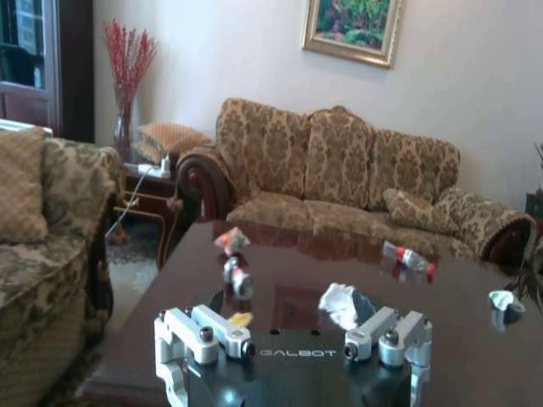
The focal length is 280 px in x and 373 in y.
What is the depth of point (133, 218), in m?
1.778
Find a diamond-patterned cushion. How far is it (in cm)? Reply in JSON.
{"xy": [23, 225], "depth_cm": 91.5}
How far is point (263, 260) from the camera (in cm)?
96.9
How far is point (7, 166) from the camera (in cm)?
99.2
